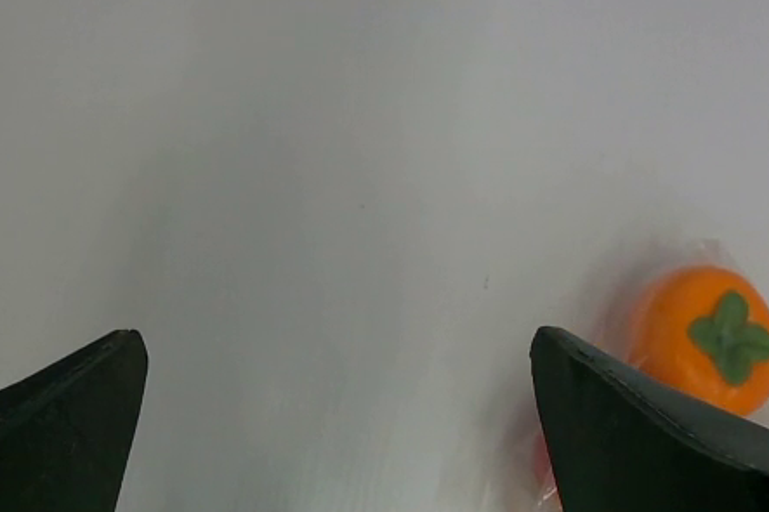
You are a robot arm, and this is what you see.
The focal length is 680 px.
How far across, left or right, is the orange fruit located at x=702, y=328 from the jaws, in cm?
The arm's lateral step to align the jaws with the orange fruit located at x=702, y=328 is 19 cm right.
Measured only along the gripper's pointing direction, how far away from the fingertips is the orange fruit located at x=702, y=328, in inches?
Counting only the direction the gripper points, the orange fruit located at x=702, y=328 is ahead of the jaw tips by 5 in.
